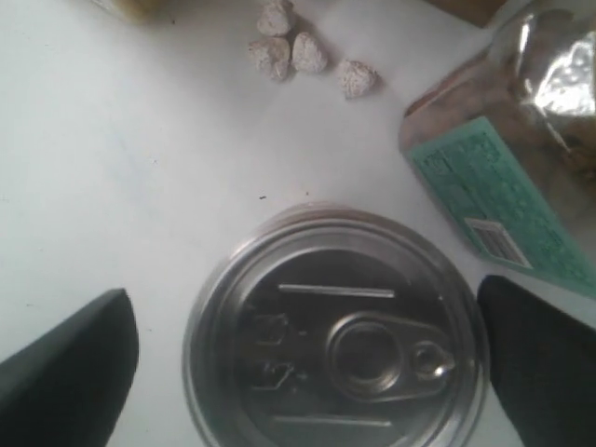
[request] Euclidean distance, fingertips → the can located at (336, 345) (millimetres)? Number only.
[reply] 19
